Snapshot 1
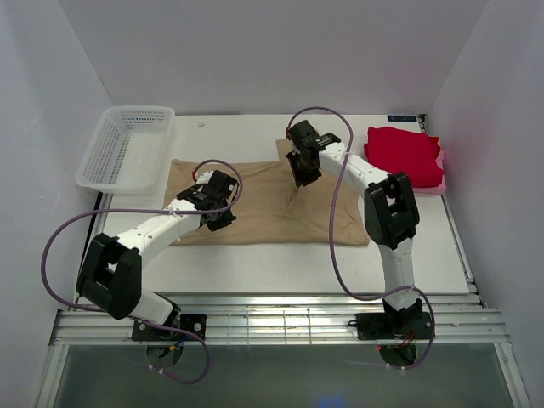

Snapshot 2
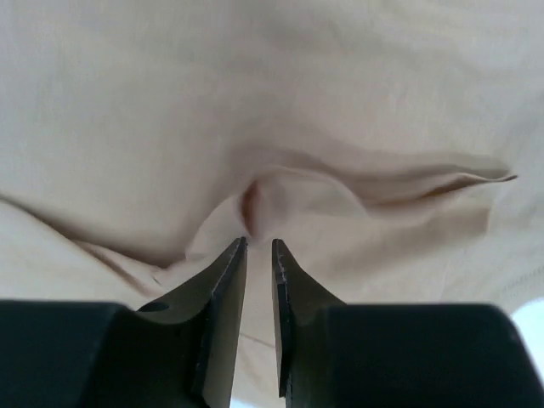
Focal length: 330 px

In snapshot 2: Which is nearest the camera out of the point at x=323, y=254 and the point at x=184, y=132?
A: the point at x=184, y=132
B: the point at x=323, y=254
A
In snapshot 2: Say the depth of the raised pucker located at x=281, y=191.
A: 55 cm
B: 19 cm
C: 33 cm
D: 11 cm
B
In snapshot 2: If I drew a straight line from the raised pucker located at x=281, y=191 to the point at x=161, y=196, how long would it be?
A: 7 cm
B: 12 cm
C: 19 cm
A
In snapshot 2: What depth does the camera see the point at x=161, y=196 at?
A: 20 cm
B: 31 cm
A
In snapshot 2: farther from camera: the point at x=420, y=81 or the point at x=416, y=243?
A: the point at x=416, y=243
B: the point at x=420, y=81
A
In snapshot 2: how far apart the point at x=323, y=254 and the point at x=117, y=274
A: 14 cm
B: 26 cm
A
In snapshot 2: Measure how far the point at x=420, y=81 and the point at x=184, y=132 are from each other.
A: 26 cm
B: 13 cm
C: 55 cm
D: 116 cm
B
